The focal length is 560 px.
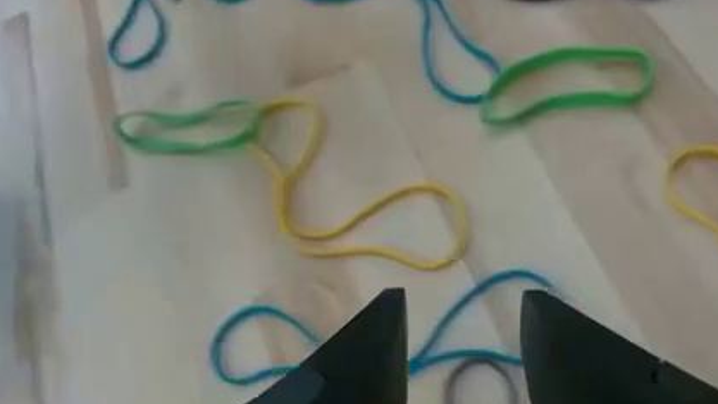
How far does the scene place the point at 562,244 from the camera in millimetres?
209

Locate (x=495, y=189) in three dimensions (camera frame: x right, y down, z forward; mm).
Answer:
(56, -5, 227)

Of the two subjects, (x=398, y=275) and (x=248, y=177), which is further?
(x=248, y=177)

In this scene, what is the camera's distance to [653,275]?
19.5 centimetres

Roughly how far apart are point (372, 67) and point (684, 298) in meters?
0.169

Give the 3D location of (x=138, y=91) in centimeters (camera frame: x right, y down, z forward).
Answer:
(-11.4, -5.7, 30.5)

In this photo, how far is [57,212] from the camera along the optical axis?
287mm

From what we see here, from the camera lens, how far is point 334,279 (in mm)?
230

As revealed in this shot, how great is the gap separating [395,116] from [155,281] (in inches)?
5.08

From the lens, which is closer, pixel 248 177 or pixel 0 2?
pixel 248 177

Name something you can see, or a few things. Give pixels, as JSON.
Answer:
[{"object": "blue band", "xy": [419, 361]}]

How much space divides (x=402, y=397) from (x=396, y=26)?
0.724 feet

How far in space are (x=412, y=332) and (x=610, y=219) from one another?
0.290 feet

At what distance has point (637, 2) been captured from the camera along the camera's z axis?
0.798ft

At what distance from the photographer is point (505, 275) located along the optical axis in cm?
21.1

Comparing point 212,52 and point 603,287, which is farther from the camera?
point 212,52

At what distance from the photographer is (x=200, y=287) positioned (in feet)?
0.810

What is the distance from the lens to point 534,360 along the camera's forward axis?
93 millimetres
